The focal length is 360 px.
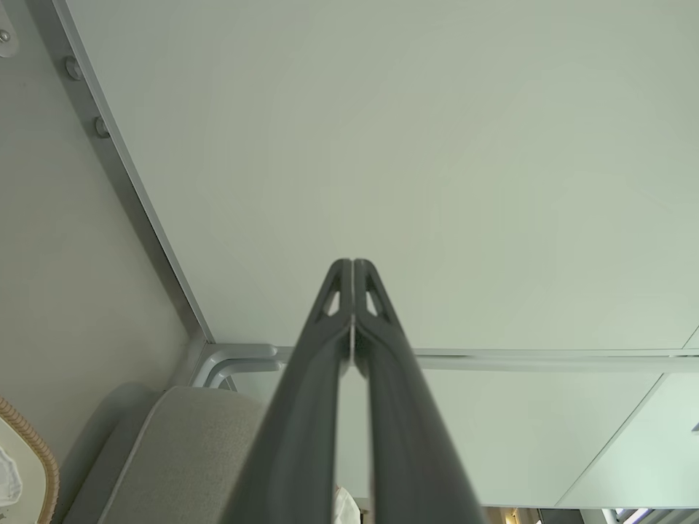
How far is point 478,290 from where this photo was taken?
749 millimetres

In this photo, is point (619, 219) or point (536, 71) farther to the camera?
point (619, 219)

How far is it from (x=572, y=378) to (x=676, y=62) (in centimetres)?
75.4

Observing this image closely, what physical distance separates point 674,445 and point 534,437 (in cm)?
50.3

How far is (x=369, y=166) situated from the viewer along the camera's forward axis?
1.915 ft

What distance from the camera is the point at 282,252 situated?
2.330 ft

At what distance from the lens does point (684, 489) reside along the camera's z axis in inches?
54.85

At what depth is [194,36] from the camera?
472 mm

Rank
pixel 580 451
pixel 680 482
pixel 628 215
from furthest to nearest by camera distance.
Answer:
pixel 680 482, pixel 580 451, pixel 628 215

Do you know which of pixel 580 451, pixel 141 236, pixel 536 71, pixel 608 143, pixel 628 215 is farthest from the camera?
pixel 580 451

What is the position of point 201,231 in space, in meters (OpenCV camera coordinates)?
(-0.290, -0.060, 0.687)

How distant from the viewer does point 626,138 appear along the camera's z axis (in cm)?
52.9

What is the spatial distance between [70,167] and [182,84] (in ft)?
0.802

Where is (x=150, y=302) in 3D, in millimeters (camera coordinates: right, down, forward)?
(-443, 90, 779)

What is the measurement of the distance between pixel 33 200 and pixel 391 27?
1.872 ft

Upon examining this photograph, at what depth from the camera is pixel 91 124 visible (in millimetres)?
604

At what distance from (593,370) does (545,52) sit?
78.8cm

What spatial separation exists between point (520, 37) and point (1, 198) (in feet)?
2.397

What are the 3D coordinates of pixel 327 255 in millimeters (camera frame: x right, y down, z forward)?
(-43, -13, 707)

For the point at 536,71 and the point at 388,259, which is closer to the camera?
the point at 536,71

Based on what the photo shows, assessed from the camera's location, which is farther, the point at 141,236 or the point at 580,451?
the point at 580,451

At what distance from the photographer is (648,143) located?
0.532 metres

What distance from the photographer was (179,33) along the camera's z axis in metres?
0.470
